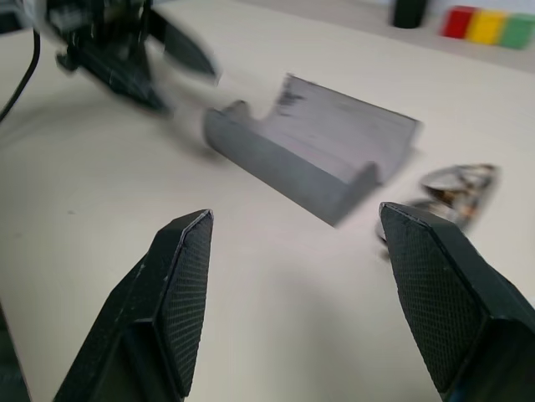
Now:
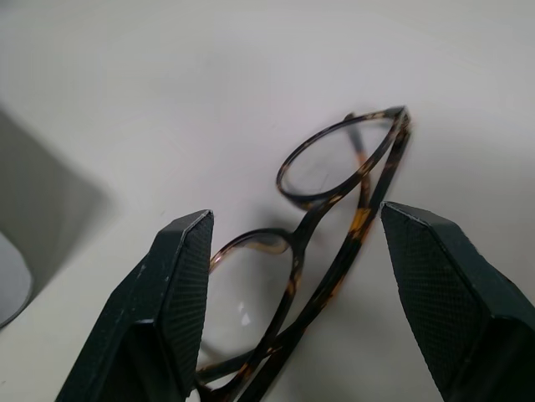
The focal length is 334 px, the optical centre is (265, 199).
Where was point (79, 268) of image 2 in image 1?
[289, 210]
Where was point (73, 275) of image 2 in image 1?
[286, 213]
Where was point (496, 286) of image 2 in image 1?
on the gripper
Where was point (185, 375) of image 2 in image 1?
on the gripper
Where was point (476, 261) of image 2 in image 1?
on the gripper
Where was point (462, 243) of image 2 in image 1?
on the gripper
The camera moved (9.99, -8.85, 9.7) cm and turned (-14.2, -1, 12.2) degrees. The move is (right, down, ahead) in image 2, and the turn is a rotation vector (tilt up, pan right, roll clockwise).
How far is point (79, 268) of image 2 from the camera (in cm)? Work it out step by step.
Match in image 1: (289, 210)
Lens distortion: small
Corrected for the turn = (289, 210) rotated by (14.2, 1, -12.2) degrees = (288, 121)
Shift in x = 288 - 79 = 209 px
Pixels from centre = 288 - 265 = 23 px
Depth = (focal length * move right - pixels from centre * move ahead) / shift = (334 * 9.99 - 23 * 9.7) / 209 = (3336.66 - 223.1) / 209 = 3113.56 / 209 = 14.9 cm
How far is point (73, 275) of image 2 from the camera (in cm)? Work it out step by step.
Match in image 1: (286, 213)
Lens distortion: small
Corrected for the turn = (286, 213) rotated by (14.2, 1, -12.2) degrees = (286, 124)
Shift in x = 286 - 73 = 213 px
Pixels from centre = 286 - 265 = 21 px
Depth = (focal length * move right - pixels from centre * move ahead) / shift = (334 * 9.99 - 21 * 9.7) / 213 = (3336.66 - 203.7) / 213 = 3132.96 / 213 = 14.7 cm
